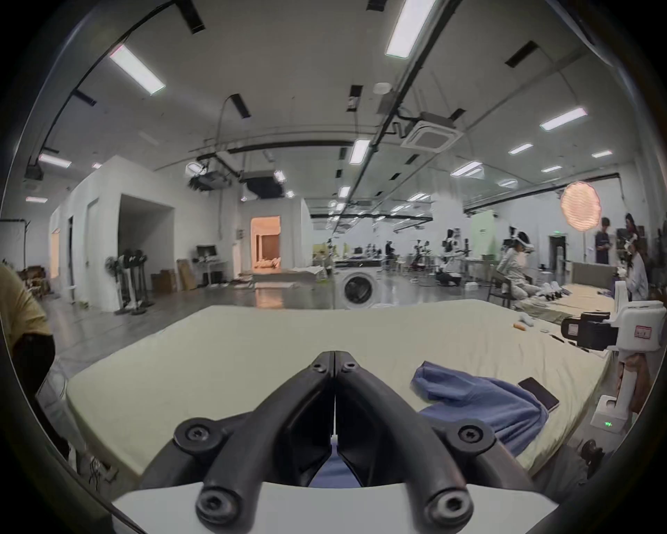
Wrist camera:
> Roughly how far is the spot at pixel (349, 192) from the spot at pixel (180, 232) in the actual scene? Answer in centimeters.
Close to 670.1 cm.
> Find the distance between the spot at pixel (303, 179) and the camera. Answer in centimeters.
916.0 cm.
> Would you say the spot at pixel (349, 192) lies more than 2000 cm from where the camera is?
no
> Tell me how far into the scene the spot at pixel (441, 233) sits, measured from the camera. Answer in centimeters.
The spot at pixel (441, 233) sits about 669.9 cm away.
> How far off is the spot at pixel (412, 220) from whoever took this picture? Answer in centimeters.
Approximately 895.5 cm.
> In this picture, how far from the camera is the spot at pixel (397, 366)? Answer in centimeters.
Roughly 55.3 cm.
